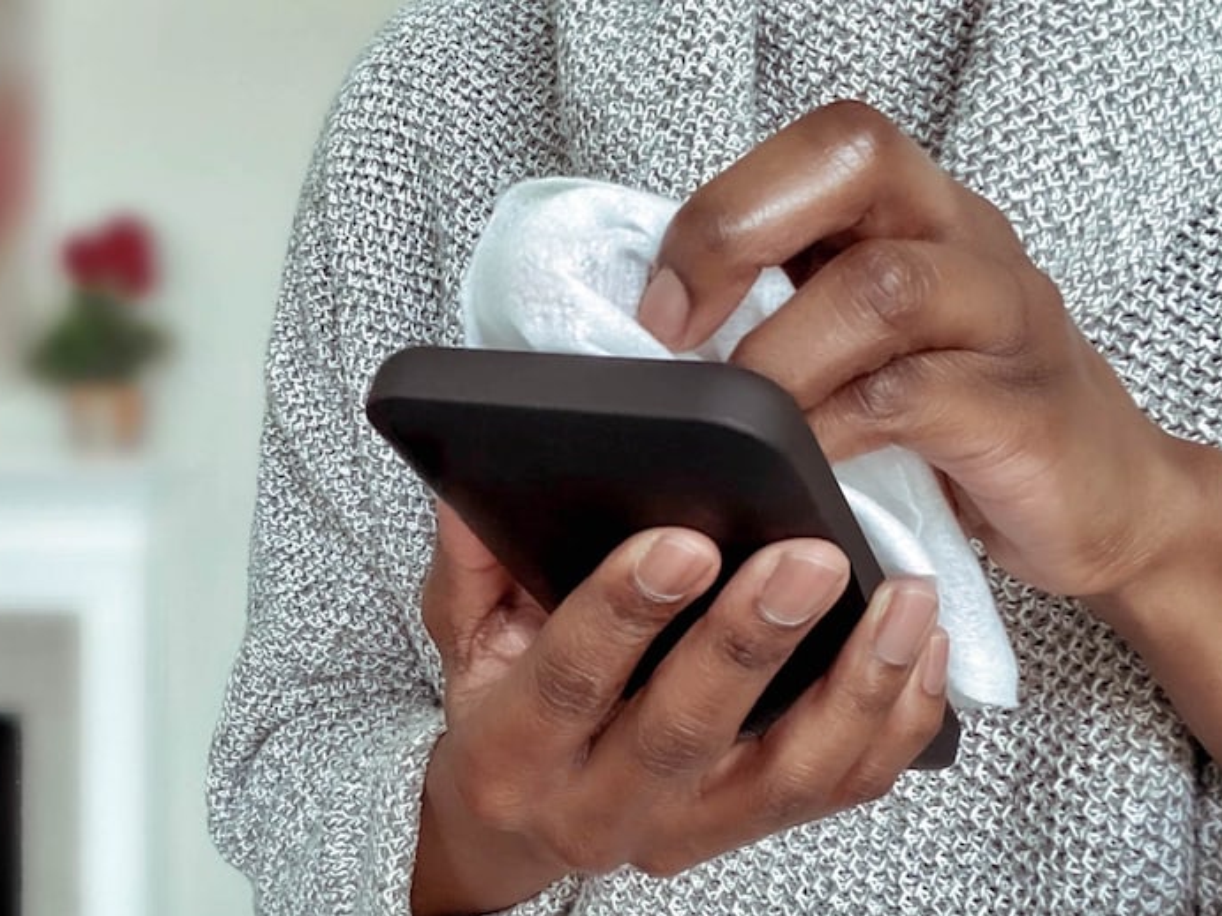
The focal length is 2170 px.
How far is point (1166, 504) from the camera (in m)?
0.483
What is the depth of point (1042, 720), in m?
0.581
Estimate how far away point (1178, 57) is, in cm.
55.6
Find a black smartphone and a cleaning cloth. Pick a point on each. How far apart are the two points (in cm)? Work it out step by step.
Black smartphone: at (626, 480), depth ~ 43.0 cm
Cleaning cloth: at (589, 312), depth ~ 44.3 cm
Gap in the image plane ~ 3.5 cm
Depth gap = 44.3 - 43.0 = 1.3 cm
Total distance = sqrt(gap in the image plane**2 + depth gap**2) = sqrt(3.5**2 + 1.3**2) = 3.7 cm
